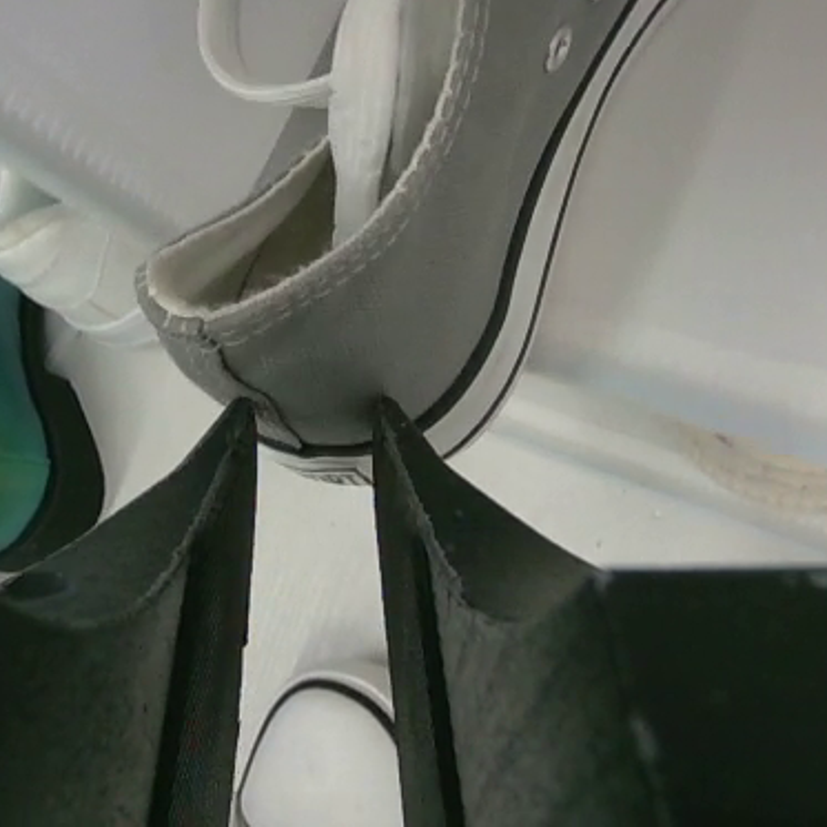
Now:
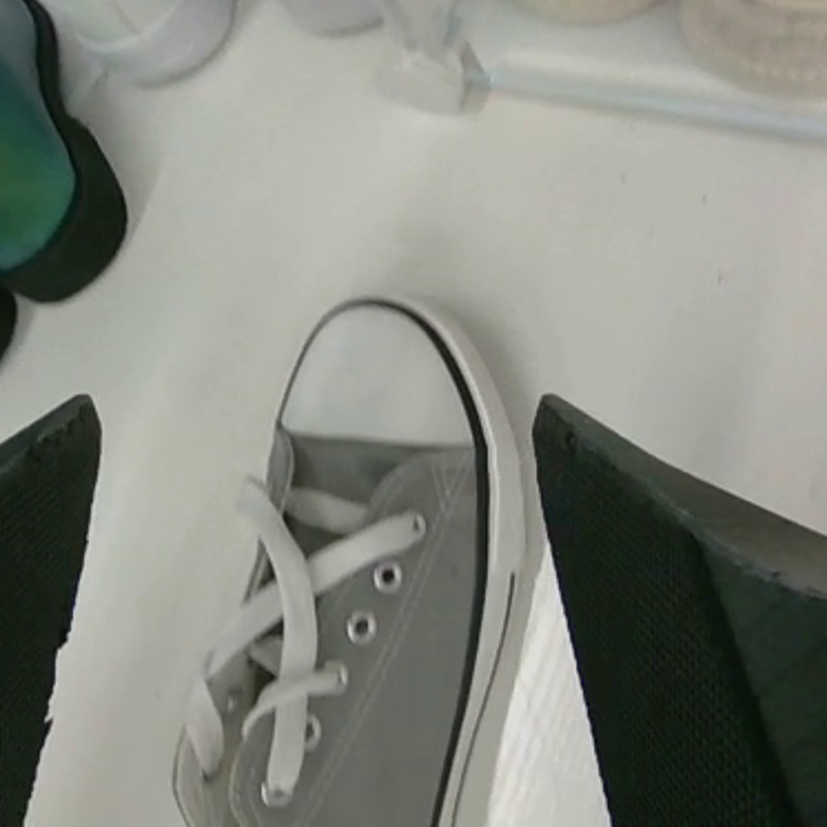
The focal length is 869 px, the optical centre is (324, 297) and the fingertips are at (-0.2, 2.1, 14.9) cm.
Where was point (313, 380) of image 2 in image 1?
[271, 784]
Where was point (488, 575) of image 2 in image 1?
out of view
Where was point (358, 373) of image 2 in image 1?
[310, 771]
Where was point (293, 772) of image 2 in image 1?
out of view
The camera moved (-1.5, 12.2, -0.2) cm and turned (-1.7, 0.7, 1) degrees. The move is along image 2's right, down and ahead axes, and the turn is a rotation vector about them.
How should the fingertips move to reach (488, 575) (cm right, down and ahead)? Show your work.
Same point in image 1: out of view, so can't triangulate
Depth ≈ 26.8 cm
Right of the camera = (x - centre x) · depth / focal length = (488 - 324) · 26.8 / 869 = 5.1 cm
Down from the camera = (y - centre y) · depth / focal length = (575 - 297) · 26.8 / 869 = 8.6 cm
From the fingertips = (right, down, depth) - fingertips = (5.1, 8.6, 26.8) - (-0.2, 2.1, 14.9) = (5.3, 6.5, 11.9) cm
Would closing now pinch that exact spot? no
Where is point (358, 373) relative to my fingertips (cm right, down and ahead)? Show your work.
Same point in image 1: (310, 771)
Lens distortion: small
With the camera's turn undone = (310, 771) rotated by (1.7, -0.7, -1) degrees = (308, 738)
Shift in y = 738 - 373 = 365 px
Pixels from centre = 738 - 297 = 441 px
Depth = (focal length · move down - pixels from centre · move ahead) / shift = (869 · 12.2 - 441 · (-0.2)) / 365 = (10601.8 - (-88.2)) / 365 = 10690 / 365 = 29.3 cm
Right of the camera = (x - centre x) · depth / focal length = (358 - 324) · 29.3 / 869 = 1.1 cm
Down from the camera = (y - centre y) · depth / focal length = (373 - 297) · 29.3 / 869 = 2.6 cm
From the fingertips = (right, down, depth) - fingertips = (1.1, 2.6, 29.3) - (-0.2, 2.1, 14.9) = (1.3, 0.5, 14.4) cm
Would closing now pinch that exact spot? no
